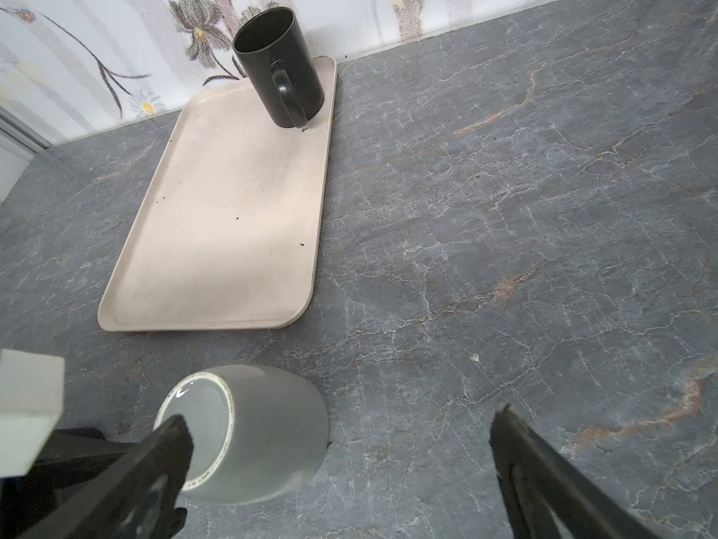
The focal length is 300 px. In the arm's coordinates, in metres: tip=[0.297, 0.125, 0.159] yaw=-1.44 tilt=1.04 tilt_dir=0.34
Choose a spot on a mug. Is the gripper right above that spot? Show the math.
Mug: pixel (270, 434)
Spot straight below the gripper: (407, 443)
Offset right in the image: about -0.065 m
Offset up in the image: about 0.004 m
Image right, in the arm's axes = (cos(yaw), sin(yaw)) = (cos(-1.44), sin(-1.44)) = (0.130, -0.991)
Image up, in the arm's axes = (-sin(yaw), cos(yaw)) = (0.991, 0.130)
Move = offset right * image right + offset up * image up = -0.065 * (0.130, -0.991) + 0.004 * (0.991, 0.130) = (-0.004, 0.065) m
New position = tip + move = (0.297, 0.125) + (-0.004, 0.065) = (0.293, 0.190) m
Distance to move = sqrt((-0.004)^2 + 0.065^2) = 0.065 m
Lined up (within 0.02 m)? 0.065 >= 0.02, so no
